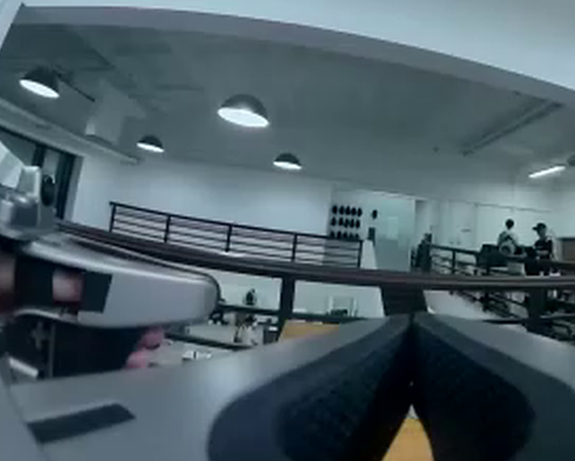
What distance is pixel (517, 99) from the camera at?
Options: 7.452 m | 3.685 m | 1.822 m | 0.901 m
3.685 m
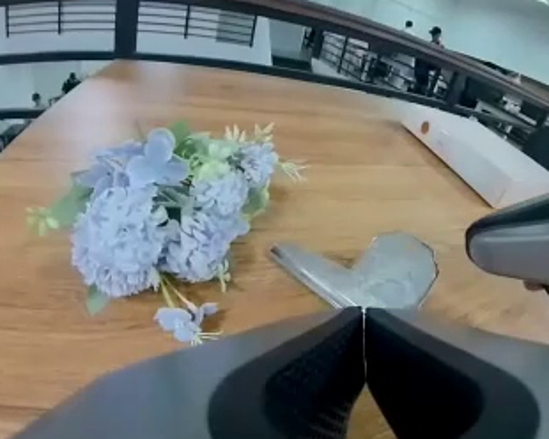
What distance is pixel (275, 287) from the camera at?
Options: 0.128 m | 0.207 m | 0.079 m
0.207 m
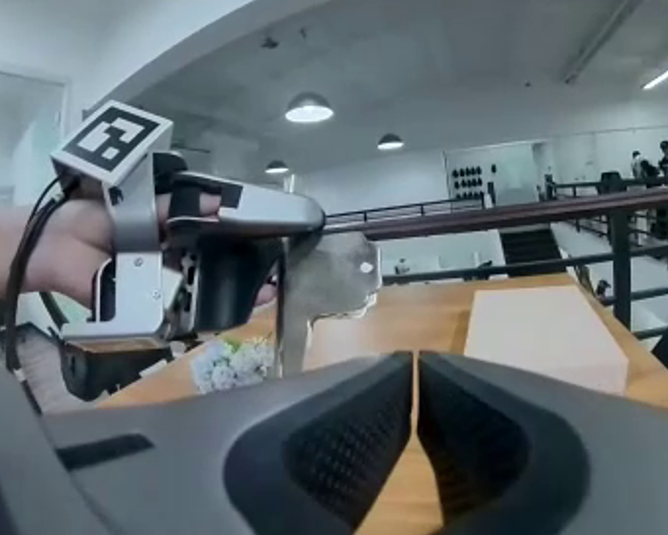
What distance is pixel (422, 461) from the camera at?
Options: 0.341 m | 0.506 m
0.341 m
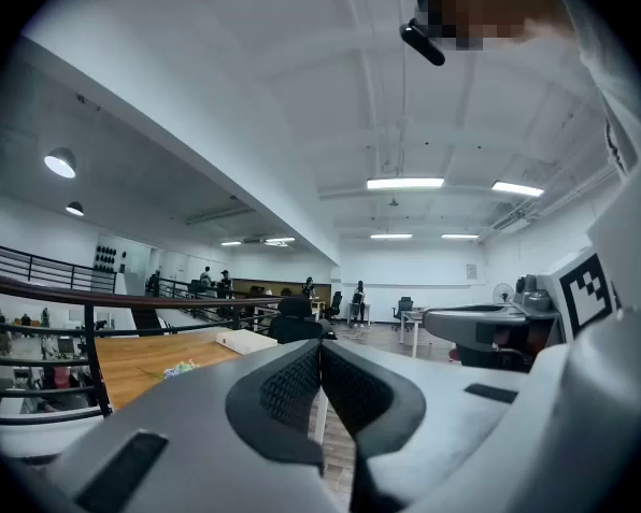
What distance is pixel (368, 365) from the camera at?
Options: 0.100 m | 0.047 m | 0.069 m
0.069 m
